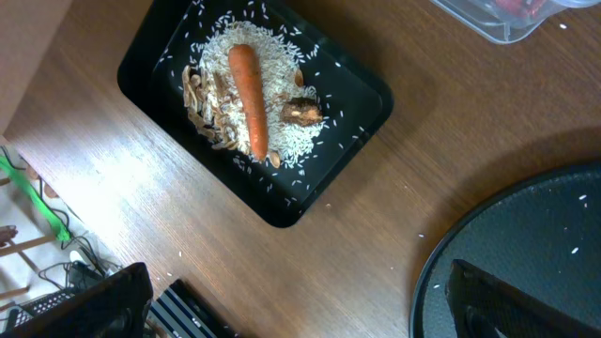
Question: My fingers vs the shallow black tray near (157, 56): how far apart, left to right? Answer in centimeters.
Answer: Left by 17.8 cm.

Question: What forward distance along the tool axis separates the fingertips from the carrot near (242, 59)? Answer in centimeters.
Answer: About 26.6 cm.

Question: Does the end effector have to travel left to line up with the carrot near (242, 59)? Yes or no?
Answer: Yes.

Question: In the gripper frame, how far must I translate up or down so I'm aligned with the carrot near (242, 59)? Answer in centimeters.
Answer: Up by 3.6 cm.

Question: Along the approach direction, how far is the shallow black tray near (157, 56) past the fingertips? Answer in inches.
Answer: About 12.8 in.

